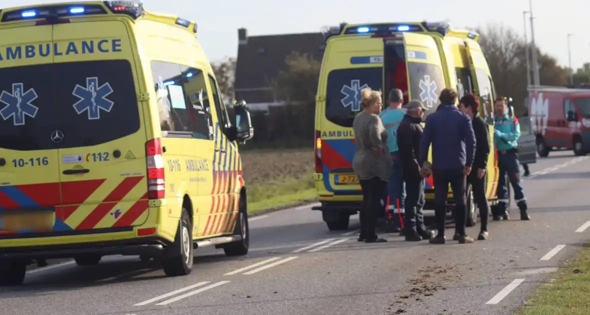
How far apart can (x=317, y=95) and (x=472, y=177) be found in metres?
2.92

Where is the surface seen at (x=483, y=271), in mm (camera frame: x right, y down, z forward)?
(1827, 1109, 10352)

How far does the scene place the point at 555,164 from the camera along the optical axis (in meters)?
36.0

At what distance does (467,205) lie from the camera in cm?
1548

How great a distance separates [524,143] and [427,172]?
12.4 m

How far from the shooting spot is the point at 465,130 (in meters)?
12.9

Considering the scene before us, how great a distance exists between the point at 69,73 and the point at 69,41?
0.99 ft

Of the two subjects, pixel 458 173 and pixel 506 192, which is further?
pixel 506 192

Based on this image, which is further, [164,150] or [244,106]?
[244,106]

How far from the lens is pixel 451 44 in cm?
1614

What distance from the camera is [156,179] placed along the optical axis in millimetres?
9922

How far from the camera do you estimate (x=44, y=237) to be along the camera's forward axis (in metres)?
9.97

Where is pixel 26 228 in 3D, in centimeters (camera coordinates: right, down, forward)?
(-251, 66, 1000)

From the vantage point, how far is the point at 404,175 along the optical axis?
1370 centimetres

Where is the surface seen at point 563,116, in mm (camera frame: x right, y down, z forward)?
(10527, -1616, 41781)

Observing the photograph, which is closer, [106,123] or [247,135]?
[106,123]

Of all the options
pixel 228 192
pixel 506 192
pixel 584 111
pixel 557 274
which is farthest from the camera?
pixel 584 111

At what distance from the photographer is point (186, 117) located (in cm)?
1105

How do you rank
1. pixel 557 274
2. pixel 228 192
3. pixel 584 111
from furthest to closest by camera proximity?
pixel 584 111 > pixel 228 192 > pixel 557 274

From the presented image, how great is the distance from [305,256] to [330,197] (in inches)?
126

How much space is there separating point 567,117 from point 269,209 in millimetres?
23326

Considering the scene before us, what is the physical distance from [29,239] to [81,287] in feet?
2.28

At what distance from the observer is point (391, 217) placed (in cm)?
1437
